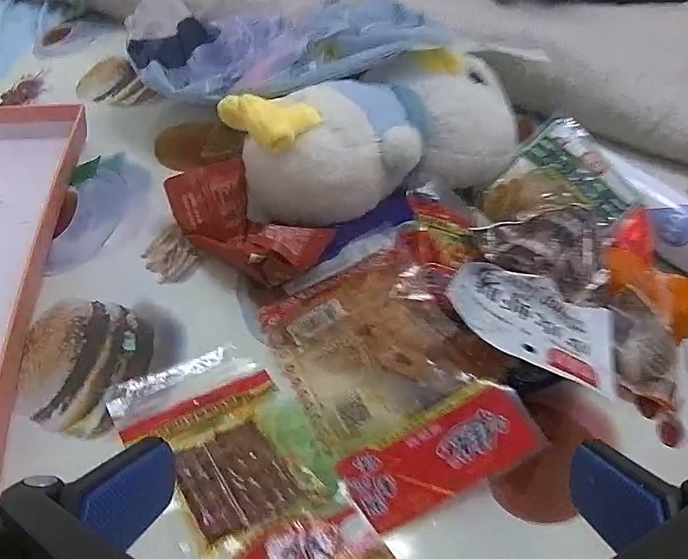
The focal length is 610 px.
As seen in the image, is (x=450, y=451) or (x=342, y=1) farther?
(x=342, y=1)

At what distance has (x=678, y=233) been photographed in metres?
0.458

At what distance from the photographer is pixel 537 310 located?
366 mm

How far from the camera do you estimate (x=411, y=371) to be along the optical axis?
13.71 inches

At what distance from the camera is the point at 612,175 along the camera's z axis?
459mm

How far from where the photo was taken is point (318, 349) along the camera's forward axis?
0.361 m

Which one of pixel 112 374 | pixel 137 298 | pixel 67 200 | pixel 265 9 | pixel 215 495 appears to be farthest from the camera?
pixel 265 9

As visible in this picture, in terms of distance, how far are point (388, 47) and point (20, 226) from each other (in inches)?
11.53

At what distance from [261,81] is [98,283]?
182 mm

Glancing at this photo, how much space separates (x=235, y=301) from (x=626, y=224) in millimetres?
301

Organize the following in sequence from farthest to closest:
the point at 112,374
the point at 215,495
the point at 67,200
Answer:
the point at 67,200
the point at 112,374
the point at 215,495

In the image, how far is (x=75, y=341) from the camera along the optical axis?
1.131ft

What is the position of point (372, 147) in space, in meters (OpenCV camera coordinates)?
(0.018, -0.084, 0.384)

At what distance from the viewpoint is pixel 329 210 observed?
39.2cm

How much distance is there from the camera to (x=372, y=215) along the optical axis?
1.375 feet

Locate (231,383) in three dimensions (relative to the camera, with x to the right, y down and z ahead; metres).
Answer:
(-0.065, 0.060, 0.347)

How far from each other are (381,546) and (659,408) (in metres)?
0.230

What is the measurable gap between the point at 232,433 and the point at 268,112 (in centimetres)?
18.9

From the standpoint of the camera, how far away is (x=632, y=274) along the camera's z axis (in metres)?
0.406

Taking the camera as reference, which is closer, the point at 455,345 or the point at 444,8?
the point at 455,345

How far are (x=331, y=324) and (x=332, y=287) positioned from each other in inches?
1.04

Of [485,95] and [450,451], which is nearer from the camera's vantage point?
[450,451]

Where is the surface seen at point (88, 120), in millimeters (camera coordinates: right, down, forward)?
(-224, -140, 487)
